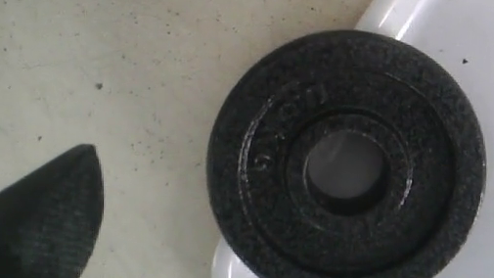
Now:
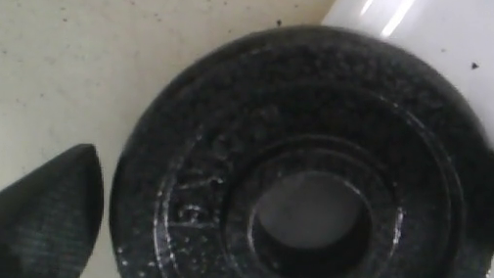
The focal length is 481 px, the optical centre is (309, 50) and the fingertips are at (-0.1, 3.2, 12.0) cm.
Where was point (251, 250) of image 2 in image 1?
[305, 187]
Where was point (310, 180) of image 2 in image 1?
[347, 140]
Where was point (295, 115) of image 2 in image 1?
[336, 91]
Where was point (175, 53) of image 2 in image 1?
[247, 55]
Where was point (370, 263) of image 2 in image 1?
[390, 200]
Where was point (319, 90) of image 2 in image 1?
[352, 73]
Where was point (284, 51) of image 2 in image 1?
[329, 43]
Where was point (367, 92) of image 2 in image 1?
[385, 74]
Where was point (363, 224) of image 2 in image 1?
[385, 173]
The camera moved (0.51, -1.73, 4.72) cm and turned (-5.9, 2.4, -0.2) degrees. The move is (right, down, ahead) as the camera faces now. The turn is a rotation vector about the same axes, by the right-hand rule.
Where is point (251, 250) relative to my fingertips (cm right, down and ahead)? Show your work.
In image 1: (305, 187)
Lens distortion: small
Without the rotation = (305, 187) rotated by (5.9, -2.4, 0.2) degrees = (285, 135)
Shift in y = 135 − 250 = -115 px
Pixels from centre = 135 − 50 = 85 px
Depth = (focal length × move down − pixels from centre × move ahead) ÷ shift = (481 × (-1.73) − 85 × 4.72) ÷ (-115) = (-832.13 − 401.2) ÷ (-115) = -1233.33 ÷ (-115) = 10.7 cm
Right of the camera = (x − centre x) × depth ÷ focal length = (251 − 309) × 10.7 ÷ 481 = -1.3 cm
Down from the camera = (y − centre y) × depth ÷ focal length = (250 − 50) × 10.7 ÷ 481 = 4.4 cm
Offset = (right, down, depth) − fingertips = (-1.3, 4.4, 10.7) − (-0.1, 3.2, 12.0) = (-1.2, 1.2, -1.3) cm
Would closing now pinch that exact spot? yes
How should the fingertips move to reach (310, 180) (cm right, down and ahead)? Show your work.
In image 1: (347, 140)
Lens distortion: small
Without the rotation = (347, 140) rotated by (5.9, -2.4, 0.2) degrees = (326, 89)
Shift in y = 89 − 180 = -91 px
Pixels from centre = 89 − 50 = 39 px
Depth = (focal length × move down − pixels from centre × move ahead) ÷ shift = (481 × (-1.73) − 39 × 4.72) ÷ (-91) = (-832.13 − 184.08) ÷ (-91) = -1016.21 ÷ (-91) = 11.2 cm
Right of the camera = (x − centre x) × depth ÷ focal length = (310 − 309) × 11.2 ÷ 481 = 0.0 cm
Down from the camera = (y − centre y) × depth ÷ focal length = (180 − 50) × 11.2 ÷ 481 = 3.0 cm
Offset = (right, down, depth) − fingertips = (0.0, 3.0, 11.2) − (-0.1, 3.2, 12.0) = (0.1, -0.2, -0.8) cm
Would closing now pinch that exact spot? yes
